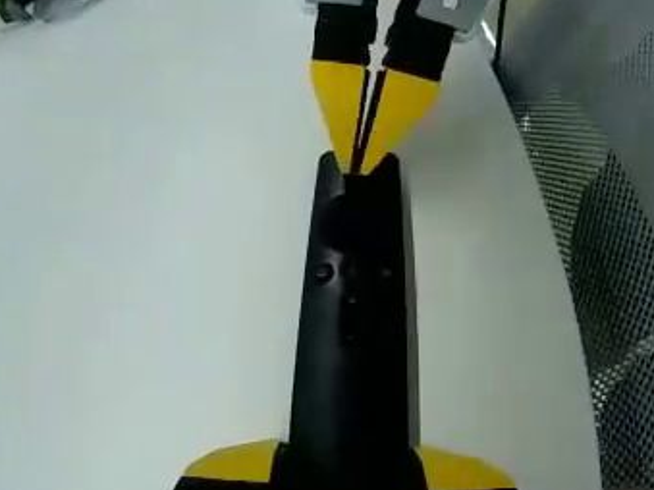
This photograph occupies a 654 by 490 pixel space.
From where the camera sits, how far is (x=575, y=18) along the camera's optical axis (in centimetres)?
18.5

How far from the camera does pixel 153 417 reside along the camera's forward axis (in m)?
0.131

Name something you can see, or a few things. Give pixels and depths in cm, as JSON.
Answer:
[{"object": "white table", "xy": [60, 269], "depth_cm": 16.9}]

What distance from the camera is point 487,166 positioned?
195mm

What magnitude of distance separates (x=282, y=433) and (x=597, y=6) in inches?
10.53

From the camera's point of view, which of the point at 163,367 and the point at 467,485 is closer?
the point at 467,485

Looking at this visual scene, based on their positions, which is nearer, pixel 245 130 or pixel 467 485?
pixel 467 485

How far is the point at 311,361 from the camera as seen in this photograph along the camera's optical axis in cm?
13.1

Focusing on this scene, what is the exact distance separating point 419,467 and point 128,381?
0.111m

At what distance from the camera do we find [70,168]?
20.9cm

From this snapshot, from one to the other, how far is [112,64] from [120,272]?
21.5 cm

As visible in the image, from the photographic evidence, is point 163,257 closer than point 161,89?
Yes

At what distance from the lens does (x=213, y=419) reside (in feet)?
0.429

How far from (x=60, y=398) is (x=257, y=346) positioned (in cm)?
8.9

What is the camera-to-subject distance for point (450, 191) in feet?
0.611

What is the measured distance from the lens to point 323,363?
12.9 cm

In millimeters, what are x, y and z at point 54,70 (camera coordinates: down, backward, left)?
(-161, -293, 257)

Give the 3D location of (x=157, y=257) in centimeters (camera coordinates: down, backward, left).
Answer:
(0.6, -17.1, 7.6)
